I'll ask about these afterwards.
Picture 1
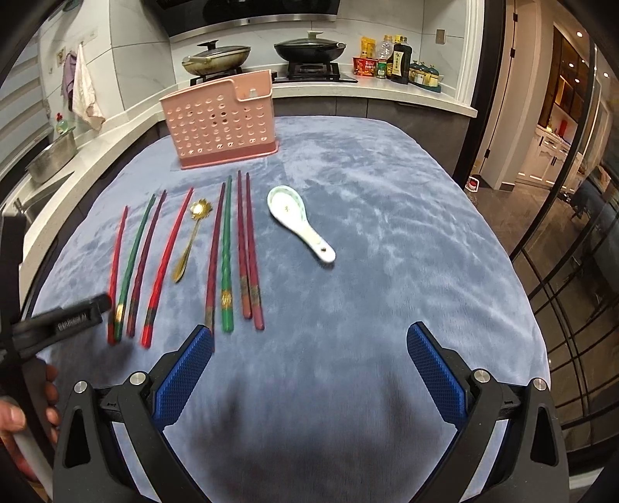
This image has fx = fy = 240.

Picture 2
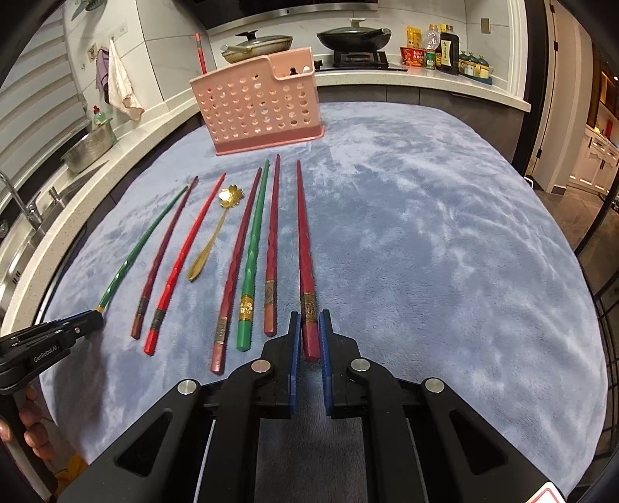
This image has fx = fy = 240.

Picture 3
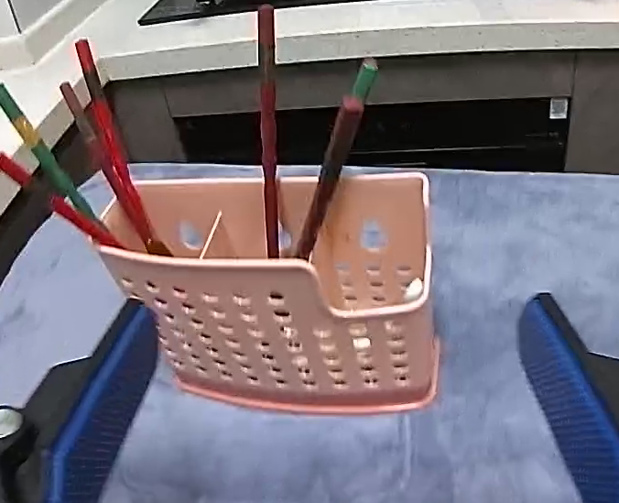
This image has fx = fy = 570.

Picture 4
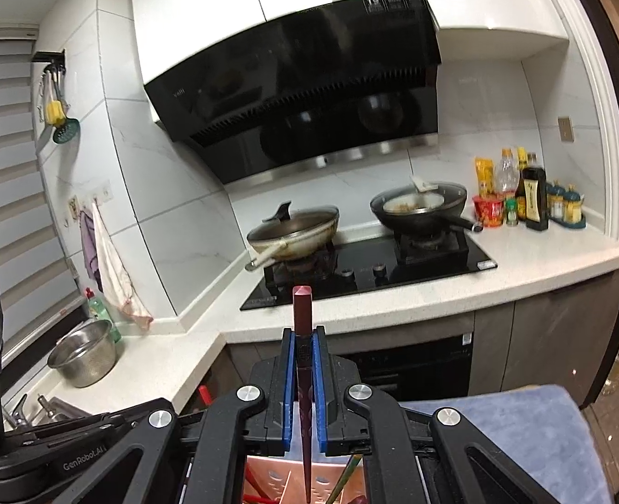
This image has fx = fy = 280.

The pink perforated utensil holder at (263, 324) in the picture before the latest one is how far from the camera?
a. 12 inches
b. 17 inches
a.
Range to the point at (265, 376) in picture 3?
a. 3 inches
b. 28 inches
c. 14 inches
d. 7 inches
c.
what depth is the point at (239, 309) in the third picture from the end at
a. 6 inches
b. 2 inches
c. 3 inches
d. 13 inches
a.
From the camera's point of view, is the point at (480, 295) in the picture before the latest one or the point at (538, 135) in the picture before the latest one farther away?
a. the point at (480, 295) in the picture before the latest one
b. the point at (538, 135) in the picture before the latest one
b.
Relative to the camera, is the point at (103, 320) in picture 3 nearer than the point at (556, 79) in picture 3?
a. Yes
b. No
a.
